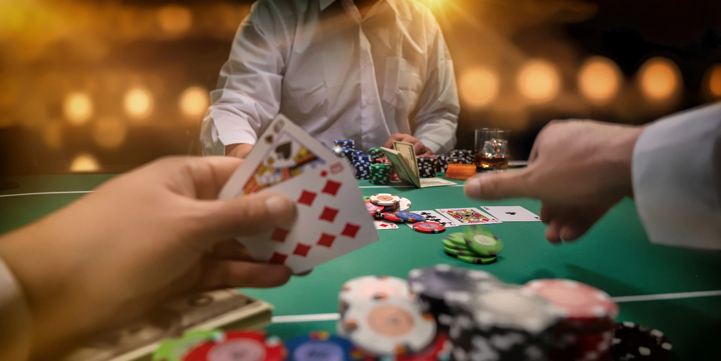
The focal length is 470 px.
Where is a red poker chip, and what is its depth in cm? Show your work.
Pixel: (578, 302)
Edges: (529, 281), (614, 319)
Apparent span = sqrt((614 - 529)**2 + (319 - 281)**2) = 93 px
Real span ~ 4.3 cm
Depth = focal length * real span / apparent span = 470 * 4.3 / 93 = 21.7 cm
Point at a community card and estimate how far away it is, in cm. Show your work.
Pixel: (468, 216)
Edges: (435, 209), (502, 222)
Apparent span = sqrt((502 - 435)**2 + (222 - 209)**2) = 68 px
Real span ~ 6.8 cm
Depth = focal length * real span / apparent span = 470 * 6.8 / 68 = 47.0 cm
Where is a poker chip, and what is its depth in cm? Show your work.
Pixel: (389, 326)
Edges: (341, 322), (435, 330)
Apparent span = sqrt((435 - 341)**2 + (330 - 322)**2) = 94 px
Real span ~ 4.3 cm
Depth = focal length * real span / apparent span = 470 * 4.3 / 94 = 21.5 cm
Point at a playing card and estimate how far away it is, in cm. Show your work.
Pixel: (311, 196)
Edges: (264, 134), (337, 255)
Apparent span = sqrt((337 - 264)**2 + (255 - 134)**2) = 141 px
Real span ~ 8.3 cm
Depth = focal length * real span / apparent span = 470 * 8.3 / 141 = 27.7 cm
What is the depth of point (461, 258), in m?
0.353
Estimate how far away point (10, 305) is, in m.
0.215
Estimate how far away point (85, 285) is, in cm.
23.0
